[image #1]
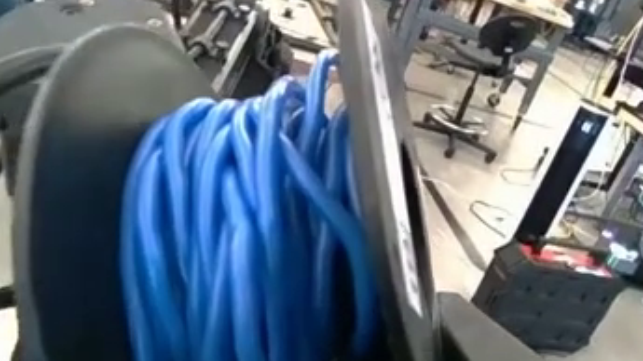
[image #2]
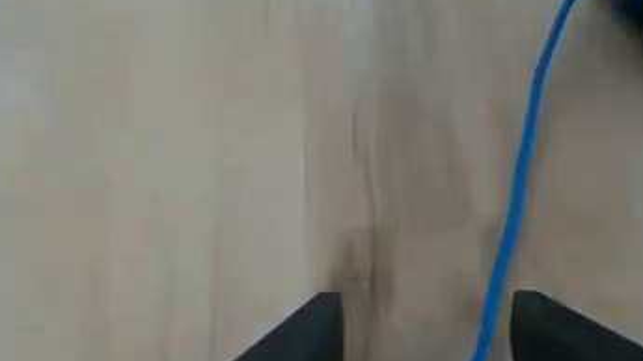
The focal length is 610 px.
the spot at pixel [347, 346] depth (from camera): 122 mm
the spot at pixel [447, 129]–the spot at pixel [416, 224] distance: 30 mm
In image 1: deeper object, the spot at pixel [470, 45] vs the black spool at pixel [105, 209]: The spot at pixel [470, 45]
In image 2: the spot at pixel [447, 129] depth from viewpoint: 153 mm
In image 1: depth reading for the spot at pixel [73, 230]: 95 mm
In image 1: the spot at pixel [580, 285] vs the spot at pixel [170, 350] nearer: The spot at pixel [170, 350]
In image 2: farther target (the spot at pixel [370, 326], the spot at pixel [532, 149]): The spot at pixel [532, 149]
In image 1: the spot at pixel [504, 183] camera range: 3899 mm
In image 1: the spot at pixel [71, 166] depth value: 96 mm
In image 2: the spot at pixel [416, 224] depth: 138 mm
